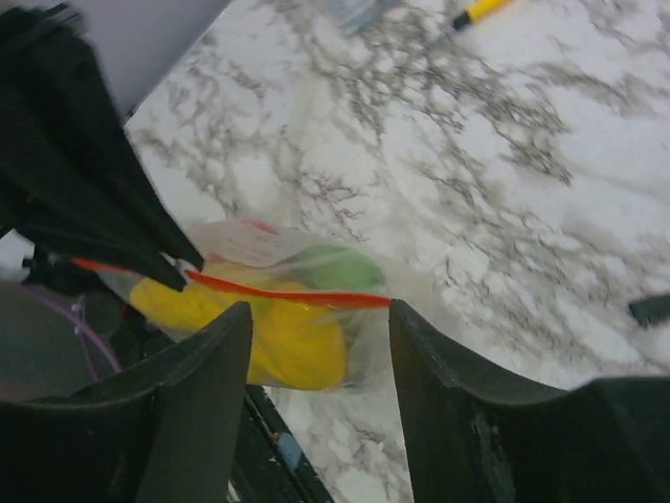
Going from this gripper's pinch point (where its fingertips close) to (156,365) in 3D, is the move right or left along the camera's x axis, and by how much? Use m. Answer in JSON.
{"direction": "left", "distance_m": 0.033}

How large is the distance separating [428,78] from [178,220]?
373 millimetres

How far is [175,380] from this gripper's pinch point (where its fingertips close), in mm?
75

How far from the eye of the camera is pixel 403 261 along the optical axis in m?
0.43

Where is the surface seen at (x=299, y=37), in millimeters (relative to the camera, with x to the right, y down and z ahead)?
(-52, -297, 560)

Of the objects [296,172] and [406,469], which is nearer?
[406,469]

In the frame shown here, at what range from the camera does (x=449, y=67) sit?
0.46 metres

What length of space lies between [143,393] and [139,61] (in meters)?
0.74

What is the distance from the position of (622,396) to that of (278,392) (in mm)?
452

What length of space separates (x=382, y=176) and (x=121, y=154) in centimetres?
31.6

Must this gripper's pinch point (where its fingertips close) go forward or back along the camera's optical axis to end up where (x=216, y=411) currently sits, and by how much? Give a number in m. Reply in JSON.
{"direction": "back", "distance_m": 0.048}

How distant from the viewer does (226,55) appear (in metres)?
0.61

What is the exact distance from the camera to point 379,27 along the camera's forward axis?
0.51 m

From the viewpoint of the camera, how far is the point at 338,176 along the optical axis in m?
0.48

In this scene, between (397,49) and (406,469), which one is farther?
(397,49)

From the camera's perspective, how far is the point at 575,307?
0.36 m

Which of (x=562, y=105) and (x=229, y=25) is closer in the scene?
(x=562, y=105)

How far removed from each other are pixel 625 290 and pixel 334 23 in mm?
462

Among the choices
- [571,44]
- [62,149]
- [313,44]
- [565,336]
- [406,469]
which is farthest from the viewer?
[313,44]

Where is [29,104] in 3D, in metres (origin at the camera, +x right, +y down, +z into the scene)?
(-0.121, -0.059, 0.160)

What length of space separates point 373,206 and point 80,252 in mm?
306

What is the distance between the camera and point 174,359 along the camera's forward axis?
9.1 centimetres

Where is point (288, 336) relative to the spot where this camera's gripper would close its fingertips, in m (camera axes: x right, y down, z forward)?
(-0.026, 0.034, 0.115)

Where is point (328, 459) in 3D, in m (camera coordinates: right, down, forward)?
(-0.010, 0.209, 0.415)

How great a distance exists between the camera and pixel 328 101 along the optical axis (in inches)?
20.33

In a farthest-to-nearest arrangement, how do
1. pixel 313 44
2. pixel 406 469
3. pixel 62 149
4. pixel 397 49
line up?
pixel 313 44
pixel 397 49
pixel 406 469
pixel 62 149

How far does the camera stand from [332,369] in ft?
0.91
